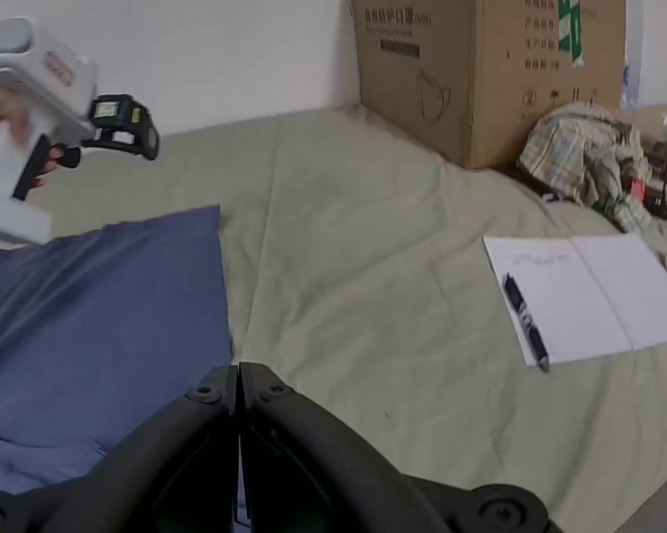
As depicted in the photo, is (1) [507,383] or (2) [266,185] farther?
(2) [266,185]

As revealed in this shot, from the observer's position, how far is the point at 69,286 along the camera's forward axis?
1.392 ft

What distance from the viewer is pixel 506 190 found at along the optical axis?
620 millimetres

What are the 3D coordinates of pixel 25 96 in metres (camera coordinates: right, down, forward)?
(-0.248, -0.135, 0.201)

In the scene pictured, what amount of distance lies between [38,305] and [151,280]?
17.3 centimetres

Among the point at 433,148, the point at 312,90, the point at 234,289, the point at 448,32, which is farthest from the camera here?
the point at 312,90

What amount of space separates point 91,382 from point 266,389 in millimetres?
332

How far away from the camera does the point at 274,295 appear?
0.43m

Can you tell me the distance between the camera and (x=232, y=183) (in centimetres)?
67.9

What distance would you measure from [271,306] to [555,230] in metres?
0.44

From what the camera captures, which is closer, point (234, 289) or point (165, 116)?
point (234, 289)

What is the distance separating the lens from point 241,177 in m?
0.70

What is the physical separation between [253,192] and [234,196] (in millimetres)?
35

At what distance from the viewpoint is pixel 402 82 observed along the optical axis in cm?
84.6

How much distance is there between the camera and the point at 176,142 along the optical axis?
3.043 ft

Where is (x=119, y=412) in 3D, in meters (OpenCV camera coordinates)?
(-0.193, 0.148, 0.294)

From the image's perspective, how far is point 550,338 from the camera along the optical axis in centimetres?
36.6

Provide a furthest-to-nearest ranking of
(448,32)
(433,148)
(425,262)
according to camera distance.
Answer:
(433,148), (448,32), (425,262)

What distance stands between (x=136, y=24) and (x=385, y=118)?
79.7 centimetres

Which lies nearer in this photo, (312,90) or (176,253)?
(176,253)

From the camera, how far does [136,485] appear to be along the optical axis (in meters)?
0.05

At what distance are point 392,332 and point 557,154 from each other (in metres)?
0.48

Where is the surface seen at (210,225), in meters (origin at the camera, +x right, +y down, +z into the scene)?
(-0.191, -0.062, 0.546)
